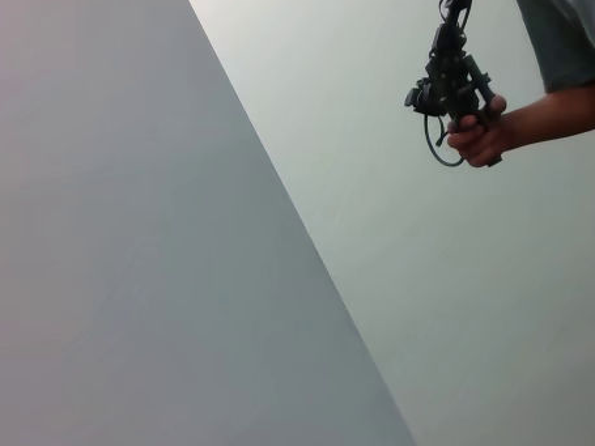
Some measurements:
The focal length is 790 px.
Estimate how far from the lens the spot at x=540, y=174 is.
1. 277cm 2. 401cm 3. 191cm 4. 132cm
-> 1.
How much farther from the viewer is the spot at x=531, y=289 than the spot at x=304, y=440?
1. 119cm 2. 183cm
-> 2.
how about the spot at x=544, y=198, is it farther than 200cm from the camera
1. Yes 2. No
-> 1.
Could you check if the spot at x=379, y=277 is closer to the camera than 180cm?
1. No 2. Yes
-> 1.
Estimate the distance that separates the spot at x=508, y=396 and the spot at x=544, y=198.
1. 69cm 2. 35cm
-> 1.
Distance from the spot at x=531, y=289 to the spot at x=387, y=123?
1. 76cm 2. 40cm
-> 1.
